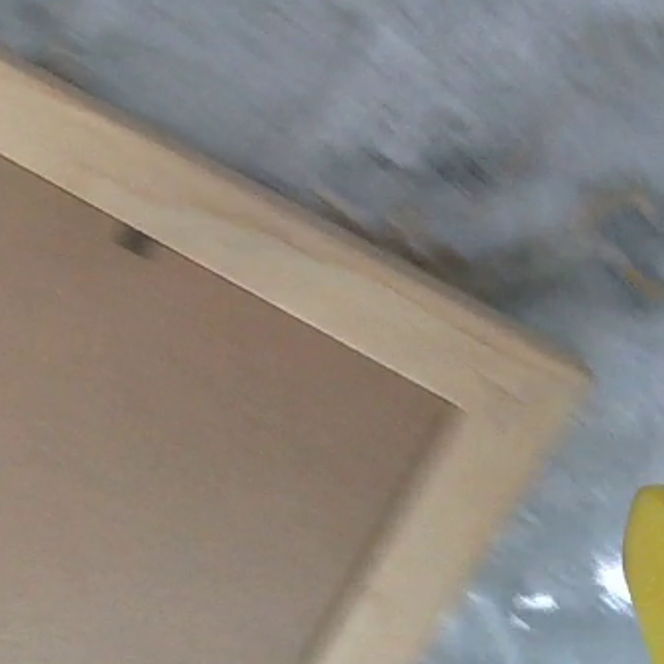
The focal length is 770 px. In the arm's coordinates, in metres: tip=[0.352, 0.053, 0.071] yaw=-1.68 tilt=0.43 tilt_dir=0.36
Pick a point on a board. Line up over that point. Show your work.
Board: pixel (241, 446)
Going straight down, the gripper lands at: (356, 413)
Offset right in the image ~ -0.022 m
Offset up in the image ~ -0.007 m
Image right, in the arm's axes = (cos(yaw), sin(yaw)) = (cos(-1.68), sin(-1.68)) = (-0.109, -0.994)
Image up, in the arm's axes = (-sin(yaw), cos(yaw)) = (0.994, -0.109)
Move = offset right * image right + offset up * image up = -0.022 * (-0.109, -0.994) + (-0.007) * (0.994, -0.109) = (-0.005, 0.023) m
New position = tip + move = (0.352, 0.053) + (-0.005, 0.023) = (0.347, 0.076) m
Distance to move = sqrt((-0.005)**2 + 0.023**2) = 0.024 m
Already lined up (within 0.02 m)? 0.024 >= 0.02, so no
